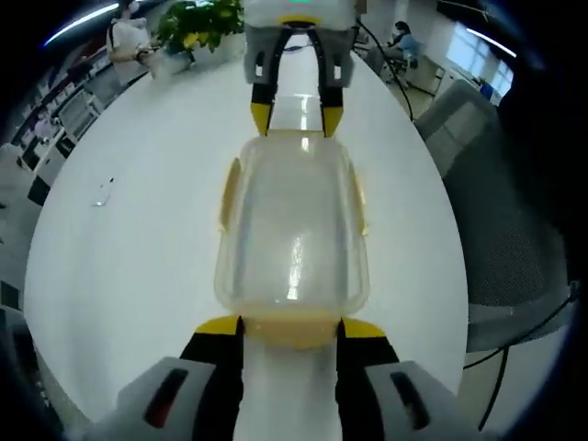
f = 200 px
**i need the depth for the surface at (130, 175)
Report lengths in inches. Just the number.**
9.7

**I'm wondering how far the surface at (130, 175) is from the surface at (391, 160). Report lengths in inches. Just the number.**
17.2

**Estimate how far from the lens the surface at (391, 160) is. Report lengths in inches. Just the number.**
9.9

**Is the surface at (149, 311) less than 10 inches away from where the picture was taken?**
yes

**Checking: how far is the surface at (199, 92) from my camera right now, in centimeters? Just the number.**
35.9

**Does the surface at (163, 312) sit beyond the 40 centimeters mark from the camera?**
no

